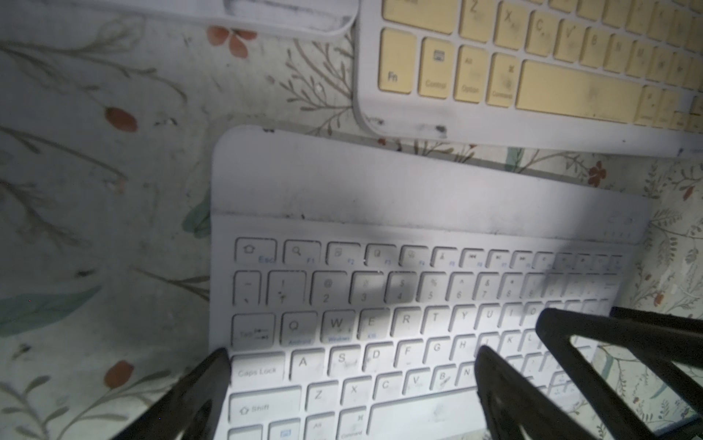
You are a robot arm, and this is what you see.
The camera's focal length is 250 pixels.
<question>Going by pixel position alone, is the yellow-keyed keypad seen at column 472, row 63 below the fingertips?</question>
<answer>No.</answer>
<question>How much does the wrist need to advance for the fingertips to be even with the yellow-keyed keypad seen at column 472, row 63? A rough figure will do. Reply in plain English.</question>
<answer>It's 53 millimeters.</answer>
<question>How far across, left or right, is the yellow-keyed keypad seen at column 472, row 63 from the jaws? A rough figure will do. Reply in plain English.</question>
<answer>It's 49 millimeters right.</answer>
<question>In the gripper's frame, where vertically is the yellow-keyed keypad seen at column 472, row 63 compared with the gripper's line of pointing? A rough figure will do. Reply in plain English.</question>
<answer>96 millimeters up.</answer>
